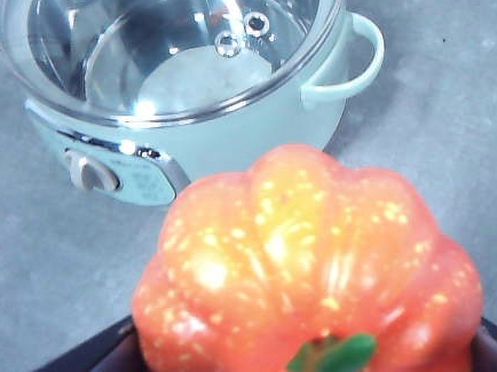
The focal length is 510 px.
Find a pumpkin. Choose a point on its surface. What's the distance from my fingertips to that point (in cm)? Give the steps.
Where the fingertips would meet: at (305, 323), depth ≈ 13.4 cm
Pumpkin: at (309, 323), depth ≈ 9.5 cm
Forward = object depth - fingertip depth = 9.5 - 13.4 = -3.9 cm
Right of the fingertips ≈ 0.1 cm
Down from the fingertips ≈ -0.7 cm
Distance = sqrt(forward^2 + right^2 + down^2) = sqrt((-3.9)^2 + 0.1^2 + (-0.7)^2) = 4.0 cm
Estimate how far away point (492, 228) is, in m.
0.419
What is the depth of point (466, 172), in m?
0.442
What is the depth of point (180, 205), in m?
0.108
